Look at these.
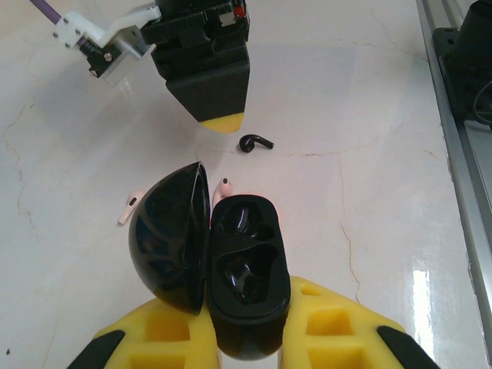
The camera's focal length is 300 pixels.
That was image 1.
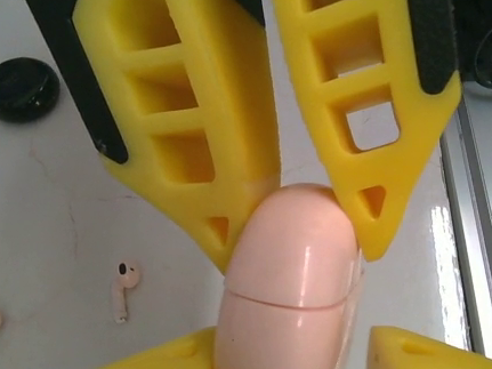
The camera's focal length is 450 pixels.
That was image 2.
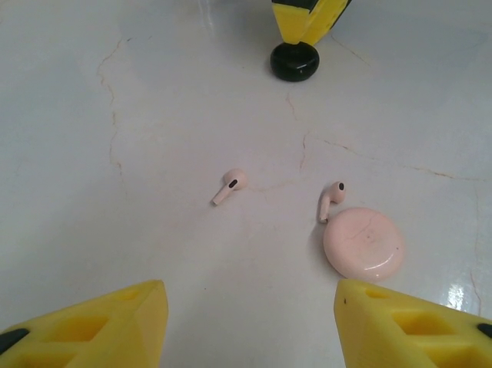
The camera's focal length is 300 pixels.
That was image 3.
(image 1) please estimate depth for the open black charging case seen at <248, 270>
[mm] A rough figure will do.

81 mm

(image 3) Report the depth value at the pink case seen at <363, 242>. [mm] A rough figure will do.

184 mm

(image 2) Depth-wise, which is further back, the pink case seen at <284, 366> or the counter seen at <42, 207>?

The counter

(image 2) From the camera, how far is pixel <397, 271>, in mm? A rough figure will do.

243 mm

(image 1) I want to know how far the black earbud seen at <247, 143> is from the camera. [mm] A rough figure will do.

290 mm

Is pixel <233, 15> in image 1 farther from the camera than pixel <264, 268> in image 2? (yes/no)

Yes

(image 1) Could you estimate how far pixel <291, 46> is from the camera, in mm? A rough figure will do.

432 mm

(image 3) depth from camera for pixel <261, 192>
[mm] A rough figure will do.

231 mm

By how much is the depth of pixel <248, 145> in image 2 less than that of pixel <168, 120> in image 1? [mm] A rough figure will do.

254 mm

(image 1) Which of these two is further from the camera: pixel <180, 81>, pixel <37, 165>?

Pixel <37, 165>

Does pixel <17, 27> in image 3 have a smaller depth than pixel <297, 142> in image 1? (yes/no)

No

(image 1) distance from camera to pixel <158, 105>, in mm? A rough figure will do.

358 mm

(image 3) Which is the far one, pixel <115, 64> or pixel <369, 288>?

Pixel <115, 64>

